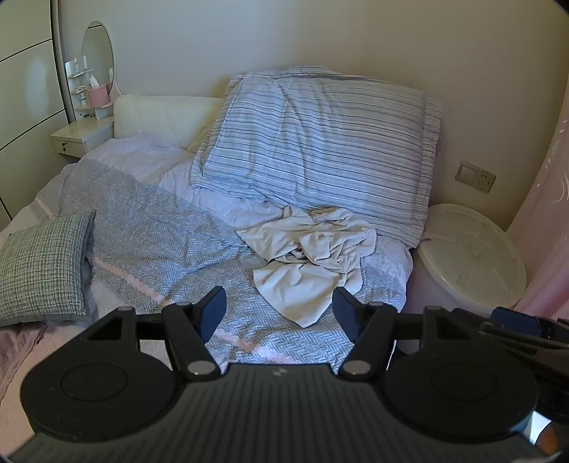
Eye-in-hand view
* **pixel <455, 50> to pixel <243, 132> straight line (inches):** 31.1
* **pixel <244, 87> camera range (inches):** 32.4
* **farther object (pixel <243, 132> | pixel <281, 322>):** pixel <243, 132>
